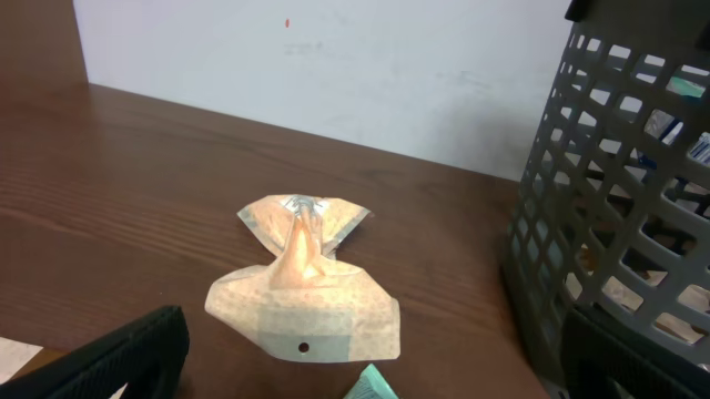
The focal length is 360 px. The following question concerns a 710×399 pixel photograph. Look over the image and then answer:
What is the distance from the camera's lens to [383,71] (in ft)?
1.815

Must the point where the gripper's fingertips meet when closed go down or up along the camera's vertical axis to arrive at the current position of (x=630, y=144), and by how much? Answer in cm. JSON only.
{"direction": "up", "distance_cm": 6.5}

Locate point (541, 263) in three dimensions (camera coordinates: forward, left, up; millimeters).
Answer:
(295, -152, -52)

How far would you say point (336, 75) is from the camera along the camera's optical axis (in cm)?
56.7

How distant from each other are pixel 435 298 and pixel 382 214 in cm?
13.7

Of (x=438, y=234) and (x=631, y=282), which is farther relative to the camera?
(x=438, y=234)

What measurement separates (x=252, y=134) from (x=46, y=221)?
0.299 meters

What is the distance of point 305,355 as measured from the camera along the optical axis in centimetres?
26.1

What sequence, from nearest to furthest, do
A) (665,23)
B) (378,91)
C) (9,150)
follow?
1. (665,23)
2. (9,150)
3. (378,91)

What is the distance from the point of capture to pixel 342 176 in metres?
0.513

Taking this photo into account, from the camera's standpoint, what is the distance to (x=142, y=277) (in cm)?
30.0

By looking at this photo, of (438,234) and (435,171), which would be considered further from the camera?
(435,171)

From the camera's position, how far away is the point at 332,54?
552 mm

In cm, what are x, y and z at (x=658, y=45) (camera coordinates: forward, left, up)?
(18.8, -15.9, 8.1)

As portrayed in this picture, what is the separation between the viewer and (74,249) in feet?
1.020

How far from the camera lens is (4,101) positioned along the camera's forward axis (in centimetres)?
50.4

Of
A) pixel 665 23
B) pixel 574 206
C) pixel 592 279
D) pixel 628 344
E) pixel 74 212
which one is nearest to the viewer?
pixel 628 344

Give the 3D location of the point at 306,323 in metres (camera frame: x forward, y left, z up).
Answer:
(0.258, 0.036, -0.088)

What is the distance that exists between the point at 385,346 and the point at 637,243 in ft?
0.586

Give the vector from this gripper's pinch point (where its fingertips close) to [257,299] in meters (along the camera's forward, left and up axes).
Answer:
(0.160, 0.070, -0.037)

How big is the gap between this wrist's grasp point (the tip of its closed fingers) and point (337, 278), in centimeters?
18.9

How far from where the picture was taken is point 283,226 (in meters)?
0.341

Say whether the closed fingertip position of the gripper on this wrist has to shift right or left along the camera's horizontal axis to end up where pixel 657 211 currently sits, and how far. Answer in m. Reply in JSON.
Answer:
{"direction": "right", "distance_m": 0.152}

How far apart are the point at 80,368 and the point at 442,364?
0.888ft

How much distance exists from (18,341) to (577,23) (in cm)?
46.6

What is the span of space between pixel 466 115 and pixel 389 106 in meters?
0.122
